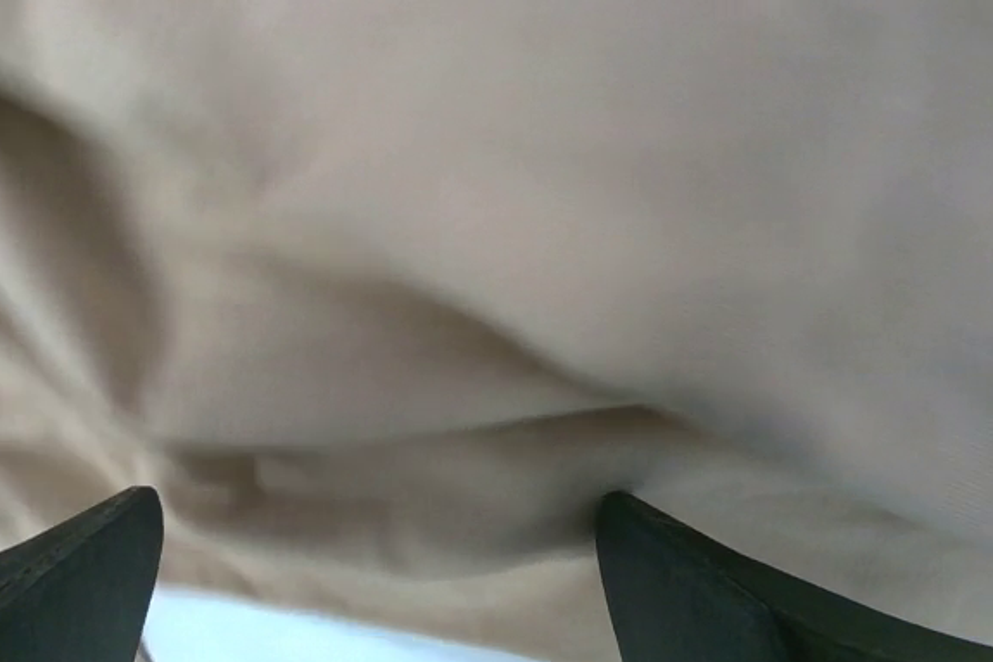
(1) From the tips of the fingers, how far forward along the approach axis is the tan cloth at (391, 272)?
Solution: 0.020 m
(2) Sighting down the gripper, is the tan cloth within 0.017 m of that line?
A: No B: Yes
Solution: A
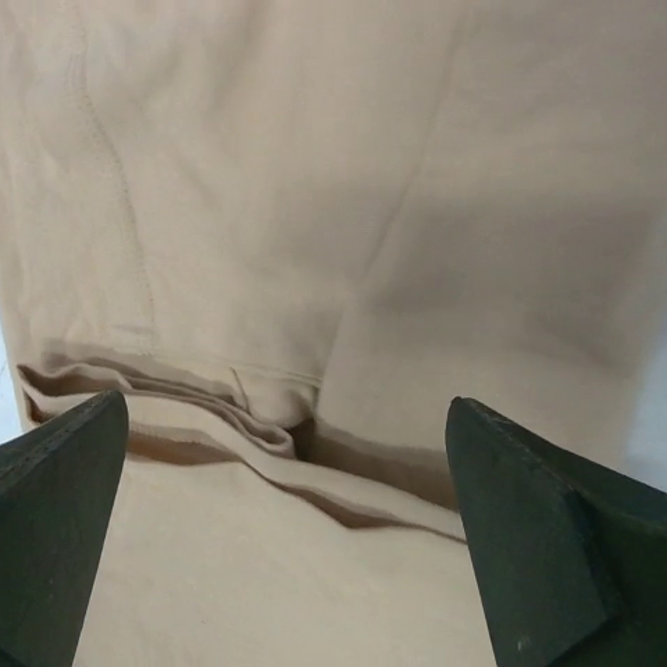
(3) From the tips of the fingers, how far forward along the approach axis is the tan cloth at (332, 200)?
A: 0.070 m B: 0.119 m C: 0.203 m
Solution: A
